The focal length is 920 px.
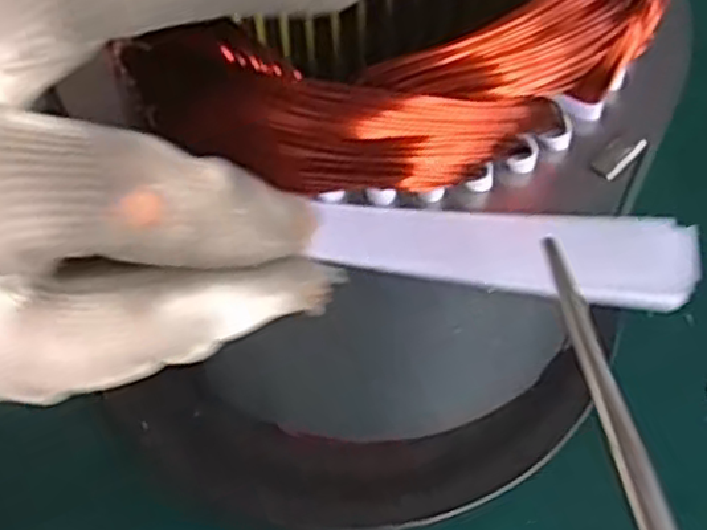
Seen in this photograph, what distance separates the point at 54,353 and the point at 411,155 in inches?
3.12

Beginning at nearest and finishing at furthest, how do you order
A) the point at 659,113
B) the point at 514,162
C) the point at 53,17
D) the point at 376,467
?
the point at 53,17
the point at 514,162
the point at 659,113
the point at 376,467

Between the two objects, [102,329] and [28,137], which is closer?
[28,137]

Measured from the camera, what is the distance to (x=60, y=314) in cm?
17.5

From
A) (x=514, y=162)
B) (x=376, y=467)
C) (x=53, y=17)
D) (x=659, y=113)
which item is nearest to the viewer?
(x=53, y=17)

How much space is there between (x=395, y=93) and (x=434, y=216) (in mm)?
30

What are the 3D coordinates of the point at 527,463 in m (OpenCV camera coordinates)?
(0.058, 0.066, 0.305)

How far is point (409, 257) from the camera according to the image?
0.625ft

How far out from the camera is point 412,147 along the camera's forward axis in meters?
0.182

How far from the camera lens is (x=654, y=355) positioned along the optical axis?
1.108 ft

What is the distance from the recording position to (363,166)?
0.605ft

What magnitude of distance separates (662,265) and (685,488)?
164 millimetres

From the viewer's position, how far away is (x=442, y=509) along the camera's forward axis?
296 mm

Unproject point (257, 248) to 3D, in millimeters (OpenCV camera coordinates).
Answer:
(-18, -3, 175)

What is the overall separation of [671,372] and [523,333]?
126 millimetres

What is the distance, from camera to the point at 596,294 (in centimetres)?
18.5

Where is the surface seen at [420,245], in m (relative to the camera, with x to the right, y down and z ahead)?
(0.014, -0.004, 0.192)

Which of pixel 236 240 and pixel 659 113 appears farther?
pixel 659 113

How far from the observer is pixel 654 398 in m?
0.330

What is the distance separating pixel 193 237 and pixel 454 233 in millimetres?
57

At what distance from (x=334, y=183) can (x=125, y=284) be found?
0.046 m

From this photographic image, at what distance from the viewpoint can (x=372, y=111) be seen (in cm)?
17.8
